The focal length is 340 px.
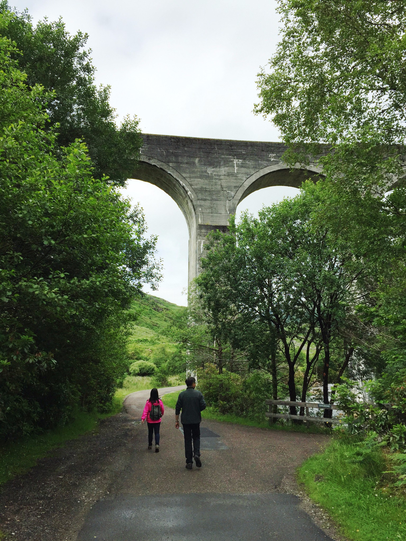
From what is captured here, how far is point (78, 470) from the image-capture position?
17.8ft

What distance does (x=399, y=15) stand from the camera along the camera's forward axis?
639 centimetres

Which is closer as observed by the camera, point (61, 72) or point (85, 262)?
point (85, 262)

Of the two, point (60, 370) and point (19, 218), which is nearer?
point (19, 218)

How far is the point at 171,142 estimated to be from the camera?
1662cm

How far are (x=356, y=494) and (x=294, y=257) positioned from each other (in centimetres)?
659

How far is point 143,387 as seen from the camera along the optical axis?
25516 millimetres

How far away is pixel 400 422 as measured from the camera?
4688mm

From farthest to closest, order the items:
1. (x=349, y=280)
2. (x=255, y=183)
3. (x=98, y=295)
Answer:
(x=255, y=183), (x=349, y=280), (x=98, y=295)

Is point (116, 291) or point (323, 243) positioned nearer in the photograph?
point (116, 291)

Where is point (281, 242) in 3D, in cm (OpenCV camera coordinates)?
(240, -84, 1035)

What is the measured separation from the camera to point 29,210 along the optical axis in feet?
14.5

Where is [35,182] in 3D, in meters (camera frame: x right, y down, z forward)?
(-2.27, -1.20, 4.59)

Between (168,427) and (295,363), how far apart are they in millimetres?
7718

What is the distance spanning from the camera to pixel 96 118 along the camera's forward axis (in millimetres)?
10266

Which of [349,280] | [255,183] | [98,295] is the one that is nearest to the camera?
[98,295]

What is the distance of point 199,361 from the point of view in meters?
12.7

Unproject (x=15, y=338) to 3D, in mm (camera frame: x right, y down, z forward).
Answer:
(-2417, 880, 4375)

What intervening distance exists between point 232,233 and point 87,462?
8.07m

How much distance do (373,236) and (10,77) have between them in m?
7.59

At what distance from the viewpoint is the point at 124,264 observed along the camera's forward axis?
6691 mm

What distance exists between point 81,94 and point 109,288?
25.5 ft

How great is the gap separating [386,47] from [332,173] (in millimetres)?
2021
